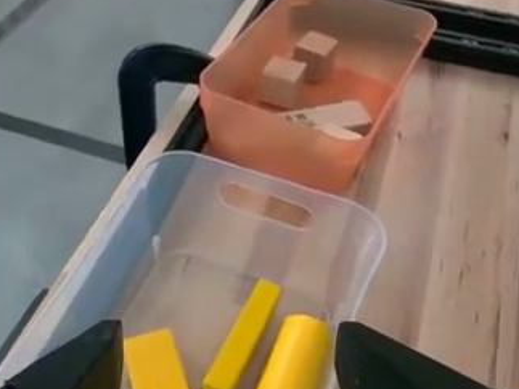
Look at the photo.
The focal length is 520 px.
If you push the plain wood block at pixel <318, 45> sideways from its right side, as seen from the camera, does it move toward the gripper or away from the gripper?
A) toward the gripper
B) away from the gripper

A) toward the gripper

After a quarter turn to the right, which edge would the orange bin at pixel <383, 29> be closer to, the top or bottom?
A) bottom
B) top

A) bottom

